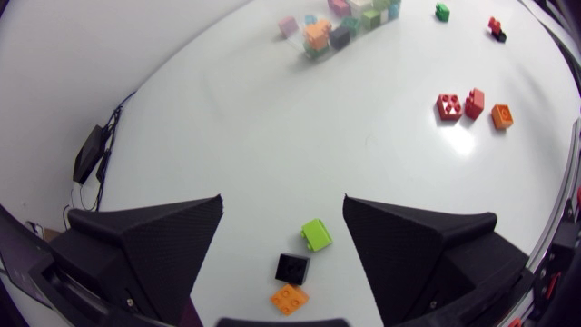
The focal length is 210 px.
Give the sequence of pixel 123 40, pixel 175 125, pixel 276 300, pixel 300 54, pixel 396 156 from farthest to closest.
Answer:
pixel 123 40, pixel 175 125, pixel 300 54, pixel 396 156, pixel 276 300

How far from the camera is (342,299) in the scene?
0.183m

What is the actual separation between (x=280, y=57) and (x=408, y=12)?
0.310m

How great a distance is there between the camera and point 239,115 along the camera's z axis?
337 millimetres

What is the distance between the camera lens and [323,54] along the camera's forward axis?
311mm

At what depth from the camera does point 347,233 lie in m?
0.214

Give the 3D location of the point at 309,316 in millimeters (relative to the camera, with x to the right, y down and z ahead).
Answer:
(33, 202, 185)

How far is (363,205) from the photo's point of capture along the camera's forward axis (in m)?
0.094

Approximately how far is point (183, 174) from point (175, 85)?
0.860 ft

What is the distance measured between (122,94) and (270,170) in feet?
2.141

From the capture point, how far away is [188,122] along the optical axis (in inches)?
15.02

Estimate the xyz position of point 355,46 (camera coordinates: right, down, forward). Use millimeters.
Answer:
(129, -179, 315)

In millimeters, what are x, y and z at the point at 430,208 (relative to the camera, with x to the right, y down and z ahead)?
(175, 71, 189)

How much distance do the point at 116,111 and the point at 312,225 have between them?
738mm

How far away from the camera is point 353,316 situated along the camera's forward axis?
169 mm

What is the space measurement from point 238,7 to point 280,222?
2.058ft

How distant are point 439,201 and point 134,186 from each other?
0.559 metres

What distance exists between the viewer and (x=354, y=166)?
24.2 cm

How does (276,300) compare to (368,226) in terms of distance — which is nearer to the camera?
(368,226)

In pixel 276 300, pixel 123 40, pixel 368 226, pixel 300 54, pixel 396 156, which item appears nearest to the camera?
pixel 368 226

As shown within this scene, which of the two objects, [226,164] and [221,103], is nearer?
[226,164]

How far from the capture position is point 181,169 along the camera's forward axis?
1.116 ft
